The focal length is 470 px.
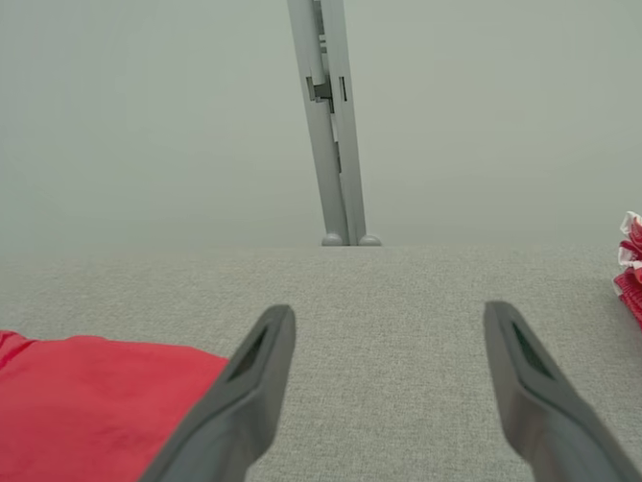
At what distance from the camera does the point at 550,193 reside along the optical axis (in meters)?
0.722

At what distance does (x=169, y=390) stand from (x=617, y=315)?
32.8cm

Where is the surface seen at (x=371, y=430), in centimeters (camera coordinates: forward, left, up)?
(27.8, -3.0, -11.5)

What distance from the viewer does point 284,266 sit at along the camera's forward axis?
1.609 feet

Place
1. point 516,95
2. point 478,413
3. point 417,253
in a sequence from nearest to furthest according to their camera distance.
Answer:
point 478,413 < point 417,253 < point 516,95

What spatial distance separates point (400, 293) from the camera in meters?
0.410

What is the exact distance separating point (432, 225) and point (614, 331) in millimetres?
486

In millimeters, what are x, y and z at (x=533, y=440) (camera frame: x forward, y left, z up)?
(75, -36, -34)

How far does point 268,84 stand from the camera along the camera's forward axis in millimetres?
781

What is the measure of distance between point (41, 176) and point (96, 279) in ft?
1.833

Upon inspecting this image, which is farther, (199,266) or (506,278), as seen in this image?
(199,266)

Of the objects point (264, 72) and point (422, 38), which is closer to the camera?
point (422, 38)

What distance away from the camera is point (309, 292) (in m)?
0.434

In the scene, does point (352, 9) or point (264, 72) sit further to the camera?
point (264, 72)

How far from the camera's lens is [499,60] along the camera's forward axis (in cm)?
66.0

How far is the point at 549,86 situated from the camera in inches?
25.91

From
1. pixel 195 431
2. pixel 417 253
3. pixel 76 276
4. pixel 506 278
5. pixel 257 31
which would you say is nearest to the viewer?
pixel 195 431

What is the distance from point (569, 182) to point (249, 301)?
1.797ft

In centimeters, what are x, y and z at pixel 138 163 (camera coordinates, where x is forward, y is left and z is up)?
(90.4, 32.7, 13.7)

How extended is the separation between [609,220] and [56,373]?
75.4 cm

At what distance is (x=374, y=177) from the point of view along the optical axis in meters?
0.789

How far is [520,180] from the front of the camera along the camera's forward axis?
2.383ft

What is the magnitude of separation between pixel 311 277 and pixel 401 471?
0.236 metres
